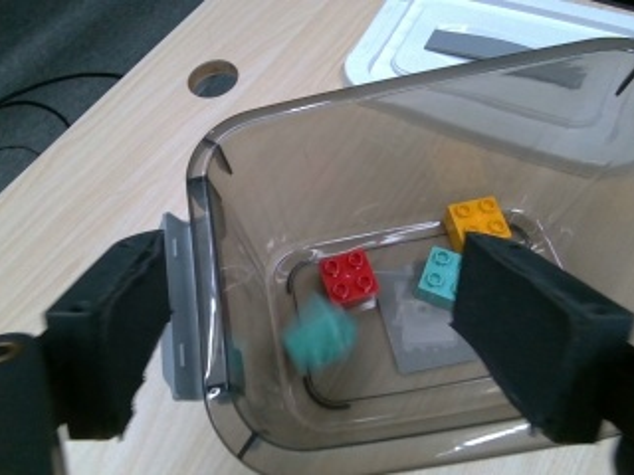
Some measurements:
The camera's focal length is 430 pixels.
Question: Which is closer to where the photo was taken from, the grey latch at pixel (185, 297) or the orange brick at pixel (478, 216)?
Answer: the grey latch

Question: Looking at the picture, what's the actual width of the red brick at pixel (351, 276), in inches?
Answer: Something like 1.4in.

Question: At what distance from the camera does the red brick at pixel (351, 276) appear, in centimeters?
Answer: Somewhere near 27.9cm.

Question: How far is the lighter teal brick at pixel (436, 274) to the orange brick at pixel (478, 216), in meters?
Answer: About 0.054m apart.

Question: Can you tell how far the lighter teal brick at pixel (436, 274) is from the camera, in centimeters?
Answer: It's roughly 27.1cm from the lens.

